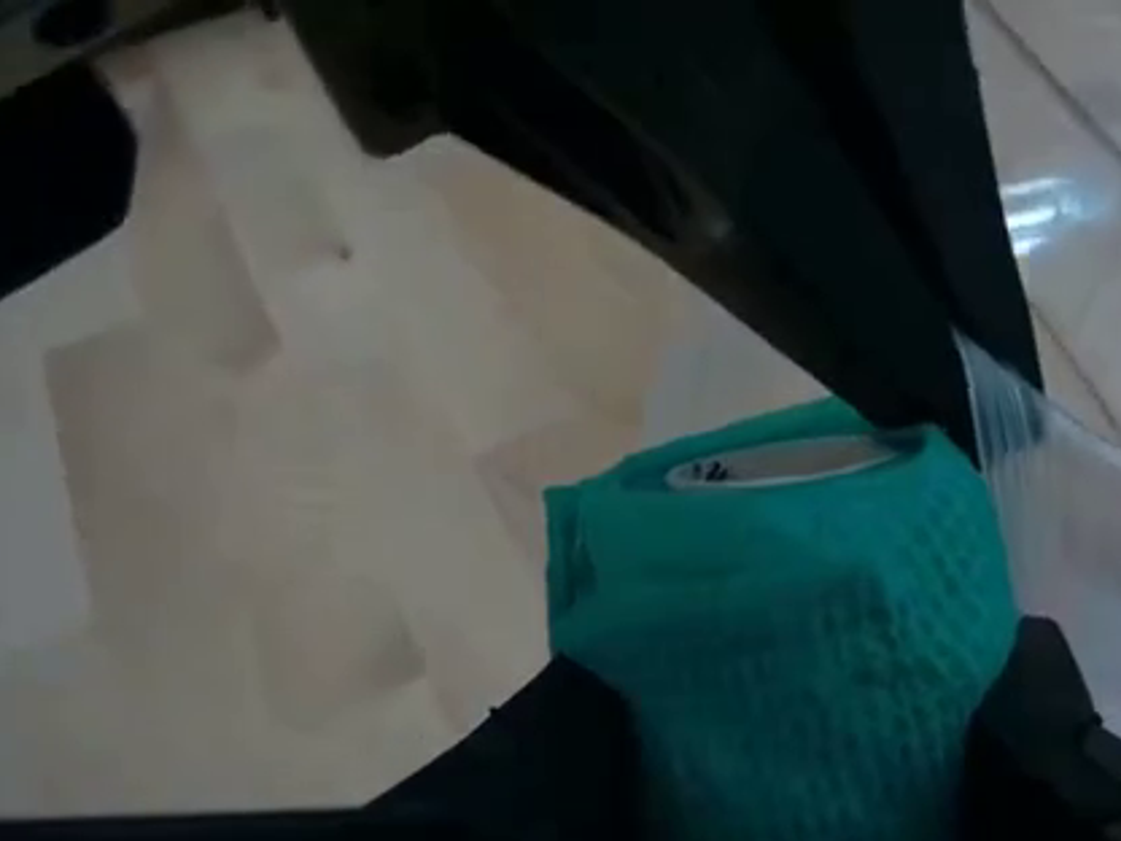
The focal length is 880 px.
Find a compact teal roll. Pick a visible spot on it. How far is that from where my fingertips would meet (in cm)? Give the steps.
Where the fingertips would meet: at (774, 639), depth ≈ 10.9 cm
Compact teal roll: at (788, 615), depth ≈ 7.7 cm
Forward = object depth - fingertip depth = 7.7 - 10.9 = -3.2 cm
Right of the fingertips ≈ -0.2 cm
Down from the fingertips ≈ -0.7 cm
Total distance = √(forward² + right² + down²) = √((-3.2)² + (-0.2)² + (-0.7)²) = 3.3 cm
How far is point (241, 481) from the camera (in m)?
0.315
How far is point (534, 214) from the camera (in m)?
0.388
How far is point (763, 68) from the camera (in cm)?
7.3
